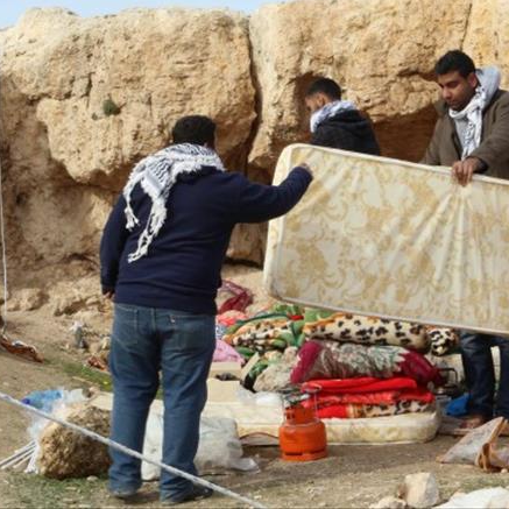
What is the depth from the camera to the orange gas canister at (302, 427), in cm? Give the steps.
Edge pixels: (302, 393), (302, 461)
Actual size across the line of sight ≈ 32.8 cm
Size in pixels = 461 - 393 = 68 px
Focal length ≈ 1170 px
Depth = focal length · actual size / size in pixels = 1170 · 32.8 / 68 = 564.4 cm
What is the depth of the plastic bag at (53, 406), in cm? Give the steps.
Edge pixels: (27, 432), (83, 391)
Actual size across the line of sight ≈ 38.2 cm
Size in pixels = √((83 - 27)² + (432 - 391)²) = 69 px
Depth = focal length · actual size / size in pixels = 1170 · 38.2 / 69 = 647.7 cm
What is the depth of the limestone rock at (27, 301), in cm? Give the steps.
Edge pixels: (8, 299), (47, 299)
Actual size across the line of sight ≈ 35.3 cm
Size in pixels = 47 - 8 = 39 px
Depth = focal length · actual size / size in pixels = 1170 · 35.3 / 39 = 1059.0 cm
